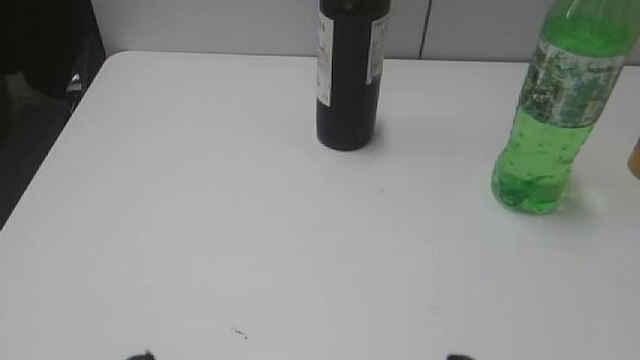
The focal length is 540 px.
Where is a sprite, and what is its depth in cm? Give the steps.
Location: (559, 110)
Endpoints: (525, 80), (600, 116)
Apparent size = √((600 − 525)² + (116 − 80)²) = 83 px
Actual size ≈ 5.7 cm
Distance from the camera = focal length × actual size ÷ apparent size = 540 × 5.7 ÷ 83 = 37.1 cm
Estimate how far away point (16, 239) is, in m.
0.437
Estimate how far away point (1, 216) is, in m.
0.498
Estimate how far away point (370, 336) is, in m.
0.386
